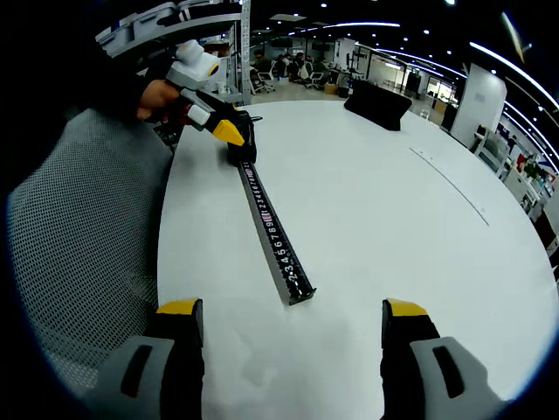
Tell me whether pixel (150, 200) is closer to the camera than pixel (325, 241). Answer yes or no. No
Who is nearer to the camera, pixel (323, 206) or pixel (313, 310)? pixel (313, 310)
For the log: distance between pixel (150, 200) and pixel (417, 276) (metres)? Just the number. 0.40
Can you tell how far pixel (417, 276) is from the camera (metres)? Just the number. 0.17
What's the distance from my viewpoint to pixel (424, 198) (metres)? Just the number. 0.27
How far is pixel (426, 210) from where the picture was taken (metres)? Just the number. 0.24
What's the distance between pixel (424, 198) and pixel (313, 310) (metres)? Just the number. 0.28
